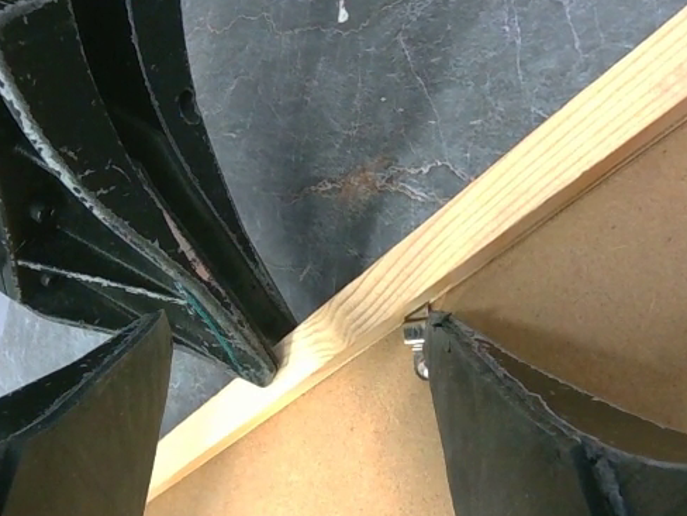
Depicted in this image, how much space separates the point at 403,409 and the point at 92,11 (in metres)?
0.126

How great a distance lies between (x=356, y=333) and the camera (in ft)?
0.533

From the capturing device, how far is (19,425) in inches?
3.04

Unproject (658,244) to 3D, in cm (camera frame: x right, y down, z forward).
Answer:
(6.3, -0.3, 12.5)

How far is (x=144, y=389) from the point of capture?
119 millimetres

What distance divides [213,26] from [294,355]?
147mm

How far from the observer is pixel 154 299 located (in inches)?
6.71

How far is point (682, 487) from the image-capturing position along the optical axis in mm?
51

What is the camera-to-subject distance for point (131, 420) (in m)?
0.110

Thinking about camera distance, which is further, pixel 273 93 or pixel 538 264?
pixel 273 93

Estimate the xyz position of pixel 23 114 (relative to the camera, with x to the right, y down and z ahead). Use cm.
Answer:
(-6.4, -2.9, 11.8)

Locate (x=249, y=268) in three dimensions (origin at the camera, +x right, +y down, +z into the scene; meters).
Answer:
(-0.027, 0.003, 0.174)

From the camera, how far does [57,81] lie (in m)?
0.121

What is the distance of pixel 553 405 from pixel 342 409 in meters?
0.097

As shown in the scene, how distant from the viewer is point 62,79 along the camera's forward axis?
12.2 centimetres

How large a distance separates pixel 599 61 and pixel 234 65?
142 millimetres

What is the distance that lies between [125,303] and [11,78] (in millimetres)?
82

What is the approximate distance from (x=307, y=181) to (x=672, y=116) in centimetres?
11.4

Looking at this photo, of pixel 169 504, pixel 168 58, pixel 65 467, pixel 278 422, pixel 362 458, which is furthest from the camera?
pixel 169 504

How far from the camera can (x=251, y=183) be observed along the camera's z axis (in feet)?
0.745

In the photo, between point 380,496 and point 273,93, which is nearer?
point 380,496

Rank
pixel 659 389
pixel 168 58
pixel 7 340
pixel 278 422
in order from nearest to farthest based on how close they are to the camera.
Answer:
pixel 659 389, pixel 168 58, pixel 278 422, pixel 7 340

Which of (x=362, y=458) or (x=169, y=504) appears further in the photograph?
(x=169, y=504)
